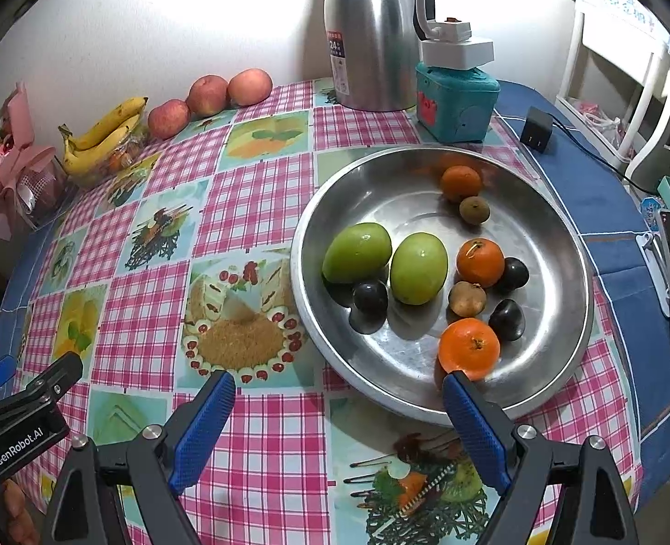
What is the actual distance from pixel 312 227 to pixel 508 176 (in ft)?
0.599

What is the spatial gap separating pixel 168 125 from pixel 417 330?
0.485 metres

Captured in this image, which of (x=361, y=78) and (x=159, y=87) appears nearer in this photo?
(x=361, y=78)

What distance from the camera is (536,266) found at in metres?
0.194

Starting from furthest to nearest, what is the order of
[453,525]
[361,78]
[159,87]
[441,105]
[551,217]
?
[159,87] > [361,78] > [441,105] > [551,217] > [453,525]

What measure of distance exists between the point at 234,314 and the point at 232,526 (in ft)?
0.525

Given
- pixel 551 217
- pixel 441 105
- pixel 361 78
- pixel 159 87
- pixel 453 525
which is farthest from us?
pixel 159 87

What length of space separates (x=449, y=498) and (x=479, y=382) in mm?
78

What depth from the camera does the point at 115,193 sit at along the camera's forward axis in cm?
33.8

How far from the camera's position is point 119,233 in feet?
0.950

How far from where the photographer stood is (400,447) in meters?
0.143

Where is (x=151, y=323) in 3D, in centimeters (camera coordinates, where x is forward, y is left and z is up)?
(21.6, 16.8, -4.2)

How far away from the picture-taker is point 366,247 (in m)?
0.186

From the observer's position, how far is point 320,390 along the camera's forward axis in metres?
0.173

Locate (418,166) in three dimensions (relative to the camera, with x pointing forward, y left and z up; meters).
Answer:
(0.241, -0.077, 0.099)

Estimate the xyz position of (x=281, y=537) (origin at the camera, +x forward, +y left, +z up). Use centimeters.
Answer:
(11.4, 3.4, -16.1)

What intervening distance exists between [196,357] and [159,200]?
0.227m

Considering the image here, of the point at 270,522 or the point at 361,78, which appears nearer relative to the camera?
the point at 270,522

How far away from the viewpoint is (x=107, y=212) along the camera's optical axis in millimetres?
321

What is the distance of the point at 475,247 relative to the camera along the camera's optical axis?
0.173 m

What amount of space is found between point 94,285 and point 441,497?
400mm

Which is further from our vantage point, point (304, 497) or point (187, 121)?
point (187, 121)

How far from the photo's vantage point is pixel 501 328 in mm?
162
